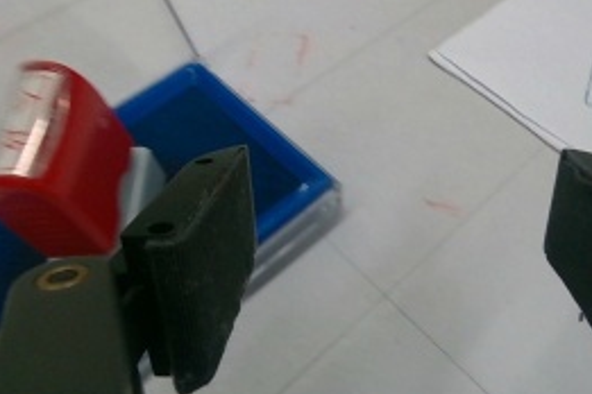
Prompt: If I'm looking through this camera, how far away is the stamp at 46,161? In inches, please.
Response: Approximately 4.9 in

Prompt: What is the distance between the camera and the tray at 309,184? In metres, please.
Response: Approximately 0.171 m

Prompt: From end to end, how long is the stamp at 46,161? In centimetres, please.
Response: Approximately 4.8 cm

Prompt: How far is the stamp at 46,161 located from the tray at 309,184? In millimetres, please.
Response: Approximately 77 mm

